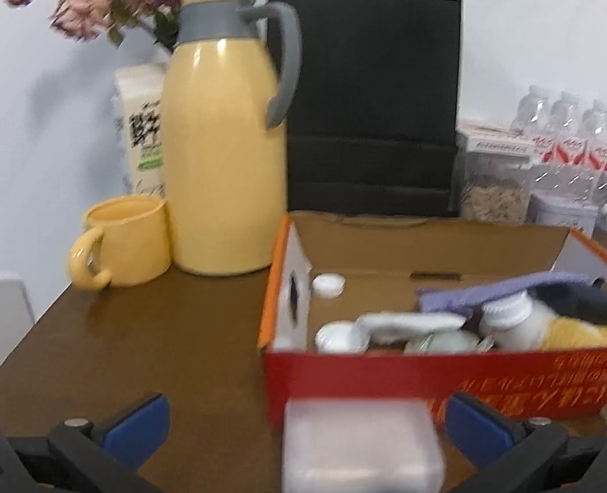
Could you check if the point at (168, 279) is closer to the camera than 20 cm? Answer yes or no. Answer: no
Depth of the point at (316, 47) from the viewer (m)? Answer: 0.52
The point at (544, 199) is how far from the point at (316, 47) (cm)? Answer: 38
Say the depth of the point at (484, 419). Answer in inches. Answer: 4
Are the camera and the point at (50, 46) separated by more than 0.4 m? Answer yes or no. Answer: yes
